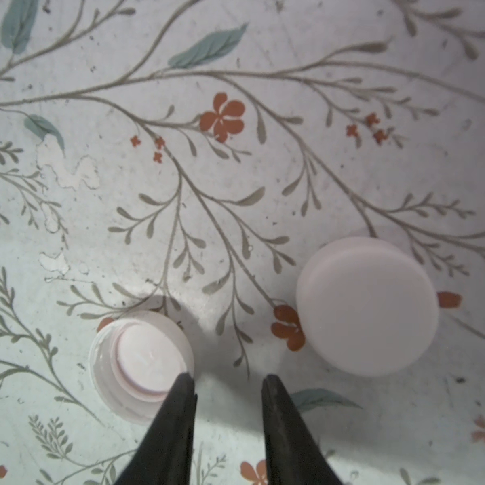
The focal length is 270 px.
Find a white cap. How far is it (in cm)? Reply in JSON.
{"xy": [367, 304], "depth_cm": 8.3}
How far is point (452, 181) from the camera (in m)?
0.08
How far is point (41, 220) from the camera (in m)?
0.12
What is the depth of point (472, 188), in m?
0.08
